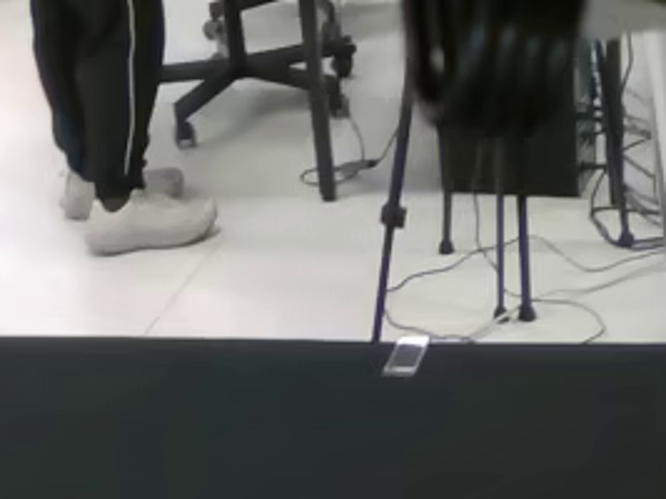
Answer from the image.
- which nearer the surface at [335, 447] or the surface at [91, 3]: The surface at [335, 447].
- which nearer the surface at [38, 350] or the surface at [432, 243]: The surface at [38, 350].
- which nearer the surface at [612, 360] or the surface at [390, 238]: The surface at [612, 360].
